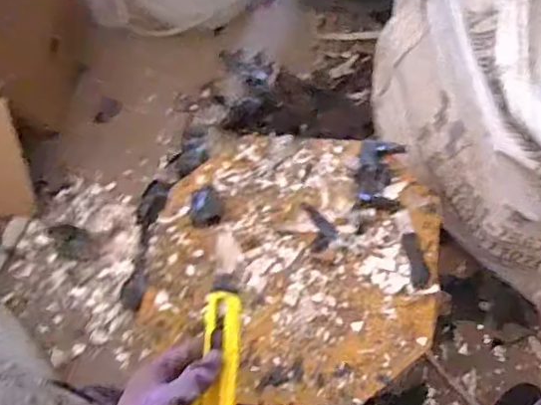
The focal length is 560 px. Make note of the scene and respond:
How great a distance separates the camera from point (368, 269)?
27.61 inches

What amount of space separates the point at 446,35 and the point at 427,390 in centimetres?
55.2

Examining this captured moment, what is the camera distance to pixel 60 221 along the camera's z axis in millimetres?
1177

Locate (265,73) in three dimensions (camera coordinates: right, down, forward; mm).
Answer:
(5, -260, 1217)

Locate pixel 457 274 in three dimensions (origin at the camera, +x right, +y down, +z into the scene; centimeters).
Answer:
(33.3, 12.6, 94.4)

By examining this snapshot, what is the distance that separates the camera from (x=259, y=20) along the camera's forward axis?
128.0 centimetres

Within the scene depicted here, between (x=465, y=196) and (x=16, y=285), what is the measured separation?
2.724 ft

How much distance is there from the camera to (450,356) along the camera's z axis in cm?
88.7

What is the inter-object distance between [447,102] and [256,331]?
1.383 feet

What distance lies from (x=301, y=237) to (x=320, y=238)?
0.97 inches

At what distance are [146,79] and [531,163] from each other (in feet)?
2.767

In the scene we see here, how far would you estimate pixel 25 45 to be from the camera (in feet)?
4.054

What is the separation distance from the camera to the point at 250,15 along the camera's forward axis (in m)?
1.298

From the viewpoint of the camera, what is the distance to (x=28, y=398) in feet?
1.798

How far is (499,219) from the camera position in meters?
0.748

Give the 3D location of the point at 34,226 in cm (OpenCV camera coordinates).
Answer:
(-41.4, 5.3, 118.9)

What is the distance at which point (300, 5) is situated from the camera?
124.2 centimetres
